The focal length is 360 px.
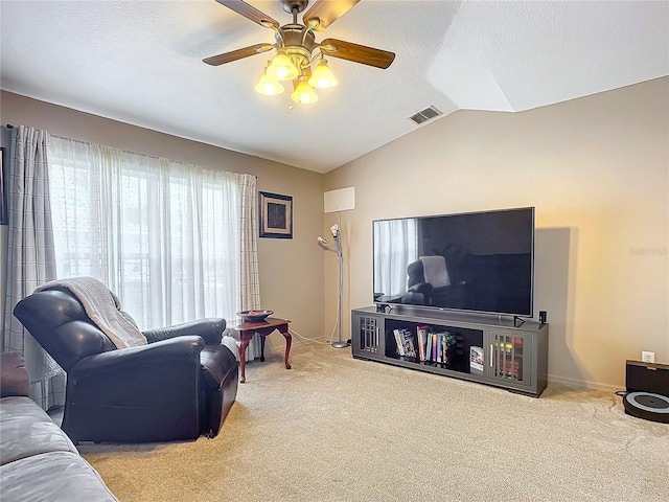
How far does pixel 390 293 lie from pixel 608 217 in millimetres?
1992

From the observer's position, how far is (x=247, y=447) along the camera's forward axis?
210 cm

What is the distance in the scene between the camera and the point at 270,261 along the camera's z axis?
4188 millimetres

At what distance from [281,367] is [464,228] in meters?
2.19

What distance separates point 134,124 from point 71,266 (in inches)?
49.5

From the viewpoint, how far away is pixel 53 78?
2371mm

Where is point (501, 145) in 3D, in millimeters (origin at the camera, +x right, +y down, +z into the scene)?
(1576, -993, 3445)

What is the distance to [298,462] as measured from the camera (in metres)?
1.95

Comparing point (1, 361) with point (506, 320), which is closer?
point (1, 361)

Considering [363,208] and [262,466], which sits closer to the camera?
[262,466]

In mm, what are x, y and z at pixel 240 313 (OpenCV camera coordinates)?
(-900, 598, 3504)

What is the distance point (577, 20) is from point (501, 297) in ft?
6.56

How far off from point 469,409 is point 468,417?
0.15 m

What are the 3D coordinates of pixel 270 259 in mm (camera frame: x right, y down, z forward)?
(-739, 102, 4188)

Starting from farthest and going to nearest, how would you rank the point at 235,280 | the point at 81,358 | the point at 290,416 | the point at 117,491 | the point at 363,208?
the point at 363,208 > the point at 235,280 > the point at 290,416 > the point at 81,358 > the point at 117,491

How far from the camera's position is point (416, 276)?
363 centimetres

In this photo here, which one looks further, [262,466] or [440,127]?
[440,127]

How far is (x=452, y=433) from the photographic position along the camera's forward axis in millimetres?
2260

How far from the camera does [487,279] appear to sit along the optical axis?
3.17 metres

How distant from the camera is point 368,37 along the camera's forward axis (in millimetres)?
2387

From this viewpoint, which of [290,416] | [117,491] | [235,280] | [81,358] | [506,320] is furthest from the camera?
[235,280]

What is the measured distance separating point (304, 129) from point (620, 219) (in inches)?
110

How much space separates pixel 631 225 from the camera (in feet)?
9.32
